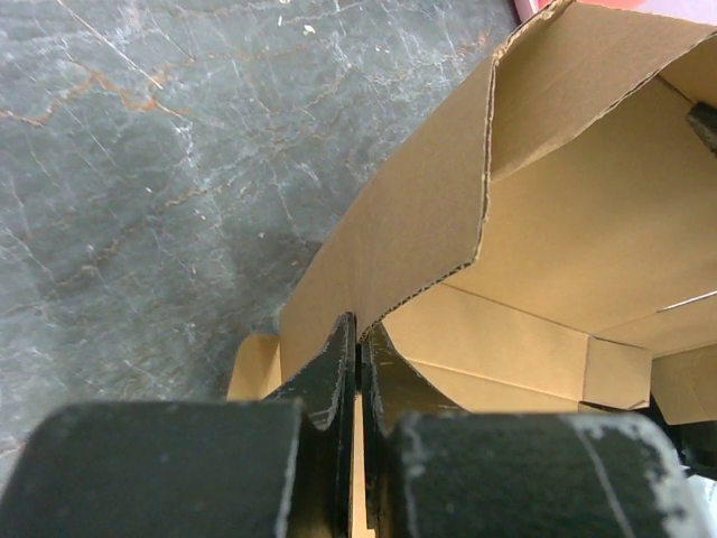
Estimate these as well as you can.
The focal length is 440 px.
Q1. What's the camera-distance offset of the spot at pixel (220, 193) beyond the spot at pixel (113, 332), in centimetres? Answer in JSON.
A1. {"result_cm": 4.3}

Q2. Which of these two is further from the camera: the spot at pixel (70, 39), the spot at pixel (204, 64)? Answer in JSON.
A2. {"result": "spot at pixel (204, 64)"}

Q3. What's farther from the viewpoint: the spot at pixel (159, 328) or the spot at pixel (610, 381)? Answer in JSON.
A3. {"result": "spot at pixel (610, 381)"}

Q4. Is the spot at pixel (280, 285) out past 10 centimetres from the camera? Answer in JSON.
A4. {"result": true}

